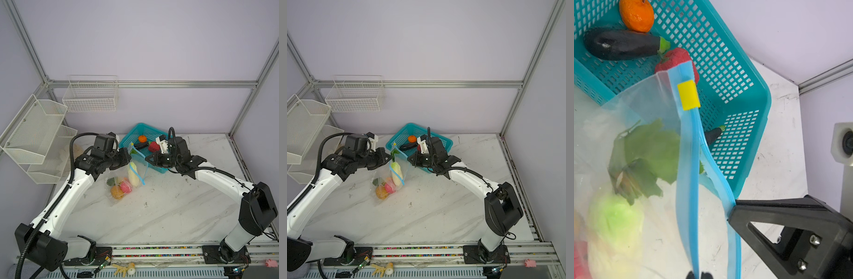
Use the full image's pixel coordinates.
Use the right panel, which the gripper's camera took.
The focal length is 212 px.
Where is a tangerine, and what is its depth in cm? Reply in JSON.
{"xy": [637, 11], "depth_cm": 34.8}
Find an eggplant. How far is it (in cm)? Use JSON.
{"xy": [620, 44], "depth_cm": 32.9}
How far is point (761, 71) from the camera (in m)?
0.63
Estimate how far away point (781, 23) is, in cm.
51.4
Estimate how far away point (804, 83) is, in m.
0.76
